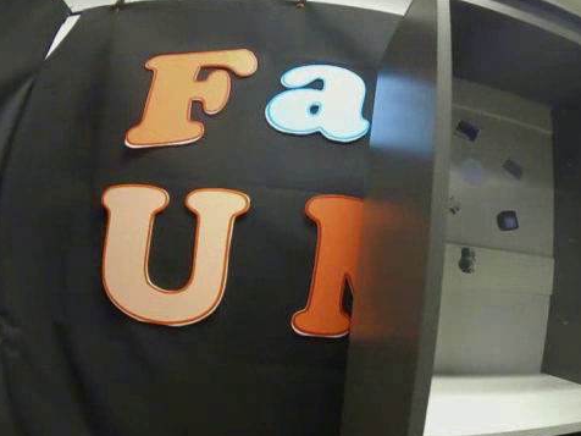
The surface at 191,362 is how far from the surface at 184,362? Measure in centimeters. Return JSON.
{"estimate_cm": 1.3}

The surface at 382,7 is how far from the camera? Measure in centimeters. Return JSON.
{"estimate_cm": 96.3}

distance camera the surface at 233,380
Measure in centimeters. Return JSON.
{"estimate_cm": 70.5}

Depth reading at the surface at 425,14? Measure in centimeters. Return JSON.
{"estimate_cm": 42.2}

